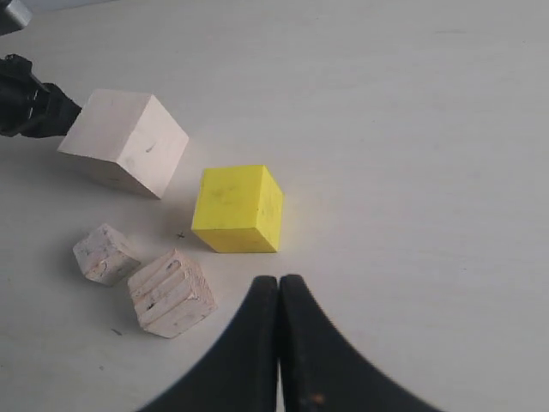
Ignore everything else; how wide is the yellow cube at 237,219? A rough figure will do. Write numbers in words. three inches
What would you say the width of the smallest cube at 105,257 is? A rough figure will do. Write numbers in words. two inches
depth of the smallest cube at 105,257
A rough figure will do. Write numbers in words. sixteen inches
